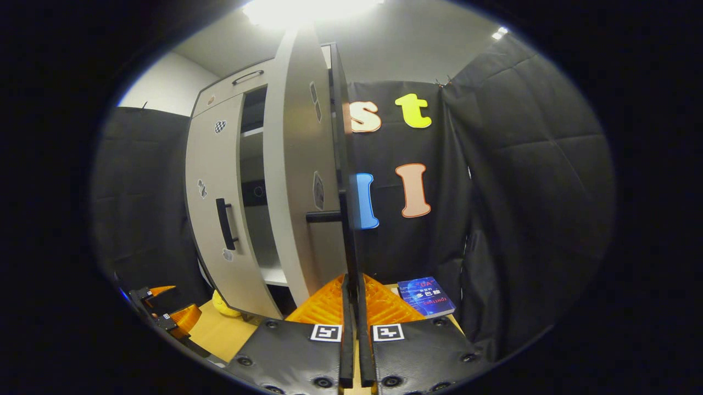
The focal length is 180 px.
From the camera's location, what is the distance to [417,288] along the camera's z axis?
17.1cm

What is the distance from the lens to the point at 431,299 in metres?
0.149

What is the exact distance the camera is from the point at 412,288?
0.173 metres
